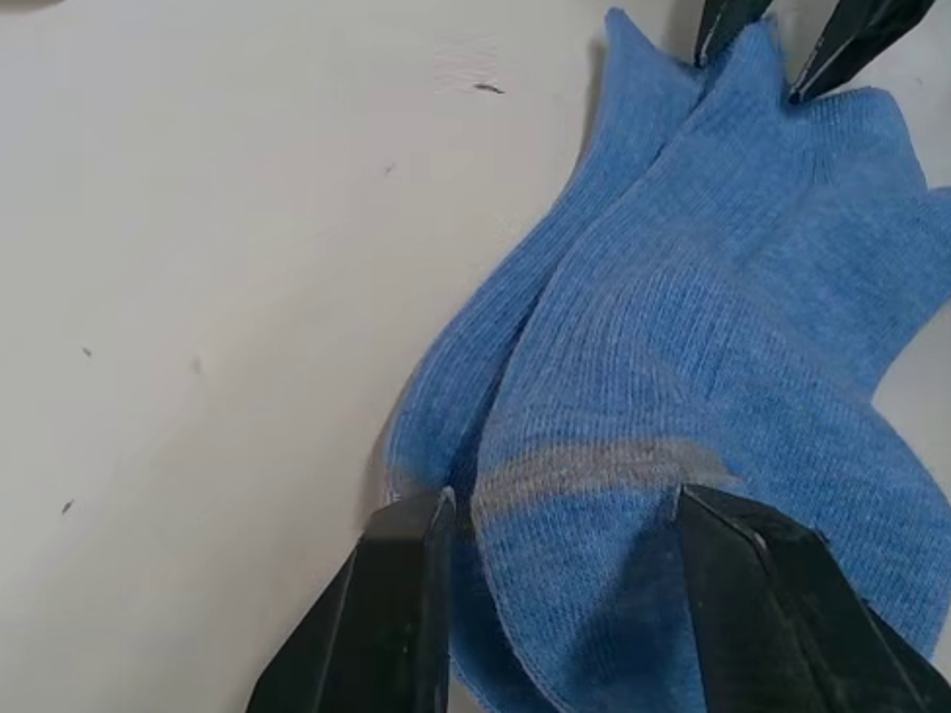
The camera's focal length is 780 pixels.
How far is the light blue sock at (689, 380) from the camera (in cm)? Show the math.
Real span ≈ 6.8 cm
Opposite edges: (528, 320), (921, 466)
Apparent span = √((921 − 528)² + (466 − 320)²) = 419 px
Depth = focal length × real span / apparent span = 780 × 6.8 / 419 = 12.7 cm
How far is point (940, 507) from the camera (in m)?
0.115
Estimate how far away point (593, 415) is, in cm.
11.1
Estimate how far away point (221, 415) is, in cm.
13.5
